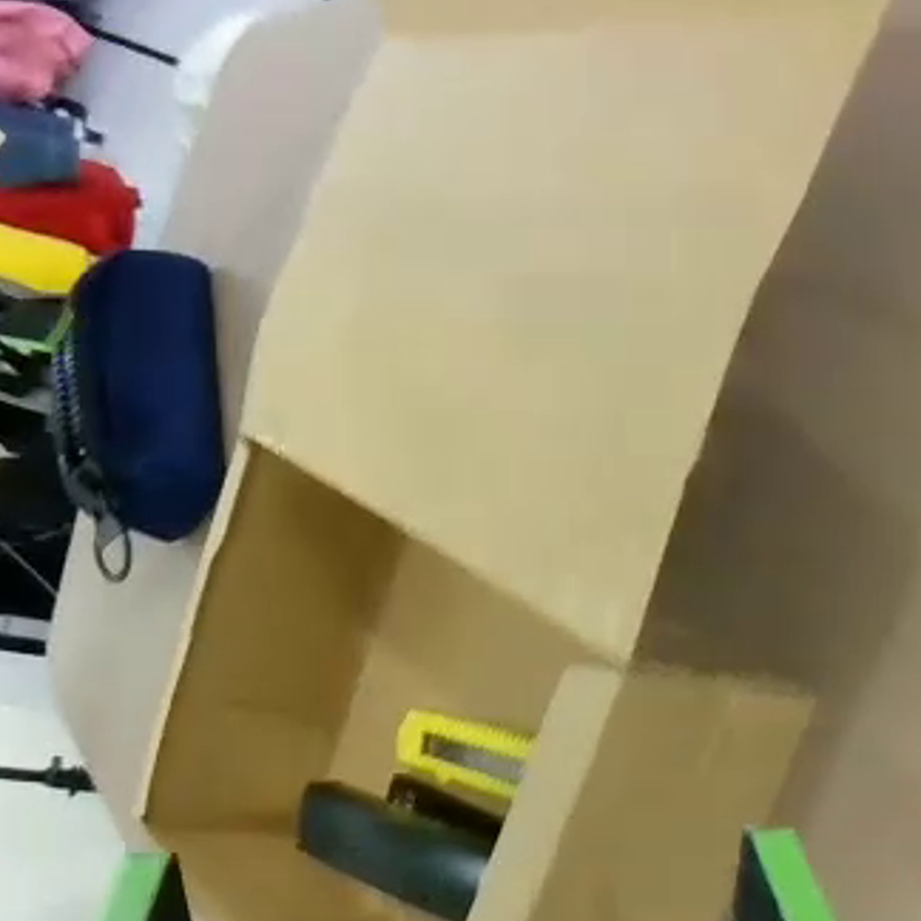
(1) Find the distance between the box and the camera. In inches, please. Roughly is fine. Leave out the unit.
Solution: 11
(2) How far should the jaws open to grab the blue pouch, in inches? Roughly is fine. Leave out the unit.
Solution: 4
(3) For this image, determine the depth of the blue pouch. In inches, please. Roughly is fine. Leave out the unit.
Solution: 25
